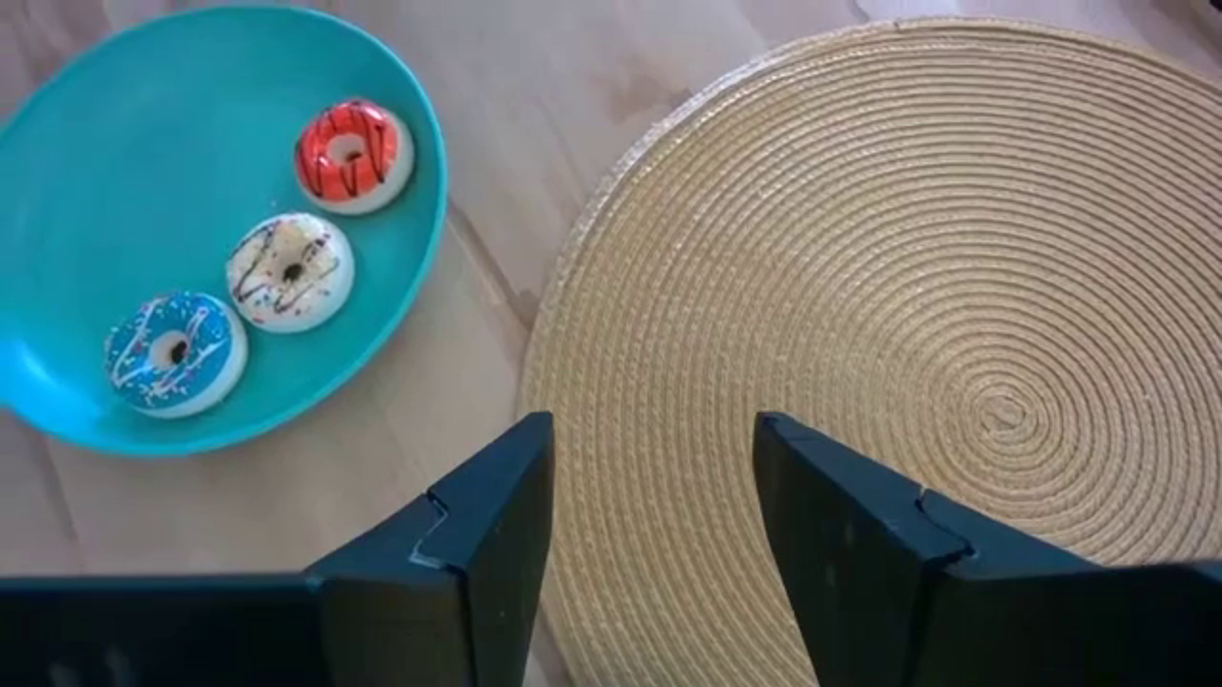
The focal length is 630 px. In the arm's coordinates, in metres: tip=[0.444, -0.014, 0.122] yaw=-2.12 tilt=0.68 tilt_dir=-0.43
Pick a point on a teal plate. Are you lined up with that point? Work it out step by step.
Teal plate: at (146, 145)
Going straight down, the gripper lands at: (671, 500)
Error right in the picture ≈ -0.228 m
Error up in the picture ≈ 0.151 m
Picture right, in the arm's axes = (cos(yaw), sin(yaw)) = (cos(-2.12), sin(-2.12)) = (-0.522, -0.853)
Picture up, in the arm's axes = (-sin(yaw), cos(yaw)) = (0.853, -0.522)
Move = error right × picture right + error up × picture up = -0.228 × (-0.522, -0.853) + 0.151 × (0.853, -0.522) = (0.248, 0.116) m
Goal = tip + move = (0.444, -0.014) + (0.248, 0.116) = (0.692, 0.102) m
Distance to move = √(0.248² + 0.116²) = 0.274 m
Lined up (within 0.02 m)? 0.274 ≥ 0.02, so no
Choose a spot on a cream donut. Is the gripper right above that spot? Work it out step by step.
Cream donut: at (291, 268)
Going straight down, the gripper lands at: (671, 500)
Error right in the picture ≈ -0.142 m
Error up in the picture ≈ 0.085 m
Picture right, in the arm's axes = (cos(yaw), sin(yaw)) = (cos(-2.12), sin(-2.12)) = (-0.522, -0.853)
Picture up, in the arm's axes = (-sin(yaw), cos(yaw)) = (0.853, -0.522)
Move = error right × picture right + error up × picture up = -0.142 × (-0.522, -0.853) + 0.085 × (0.853, -0.522) = (0.147, 0.077) m
Goal = tip + move = (0.444, -0.014) + (0.147, 0.077) = (0.591, 0.063) m
Distance to move = √(0.147² + 0.077²) = 0.166 m
Lined up (within 0.02 m)? 0.166 ≥ 0.02, so no
